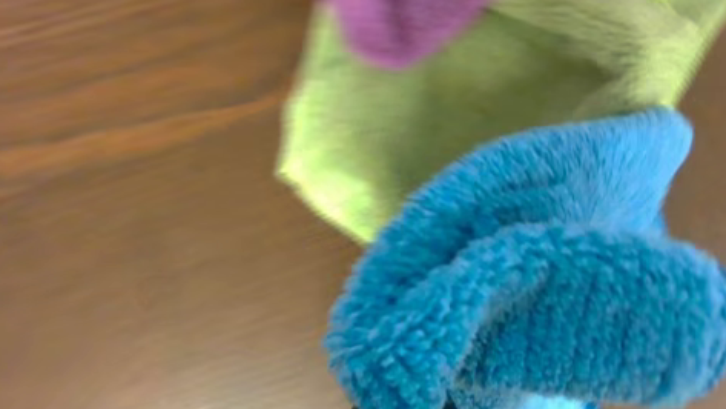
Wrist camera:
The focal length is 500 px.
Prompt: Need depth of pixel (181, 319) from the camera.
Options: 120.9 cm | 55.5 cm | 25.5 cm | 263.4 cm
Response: 25.5 cm

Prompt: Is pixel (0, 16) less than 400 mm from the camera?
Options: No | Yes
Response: Yes

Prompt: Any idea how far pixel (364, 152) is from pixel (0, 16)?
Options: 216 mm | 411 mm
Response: 216 mm

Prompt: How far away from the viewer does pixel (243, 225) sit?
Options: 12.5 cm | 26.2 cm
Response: 26.2 cm

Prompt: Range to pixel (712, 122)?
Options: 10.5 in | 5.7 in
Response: 10.5 in

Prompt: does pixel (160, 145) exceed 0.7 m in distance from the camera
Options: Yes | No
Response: No

